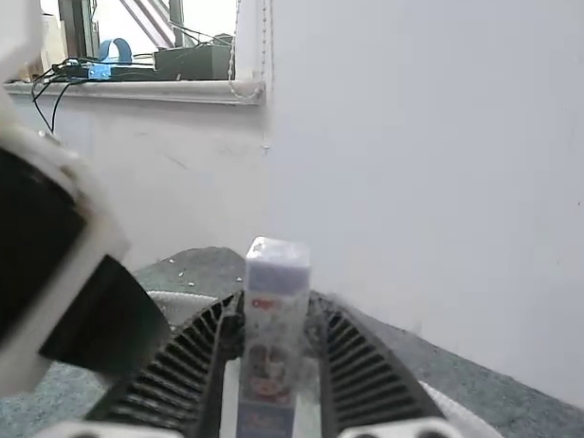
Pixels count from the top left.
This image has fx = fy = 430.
Input: Compute the depth of the point at (x=449, y=183) in camera coordinates.
Output: Approximately 437 millimetres
Input: Compute the depth of the eraser @ (x=275, y=273) in camera coordinates.
Output: Approximately 116 millimetres
Input: Compute the depth of the point at (x=70, y=5) in camera coordinates.
Output: Approximately 1141 millimetres
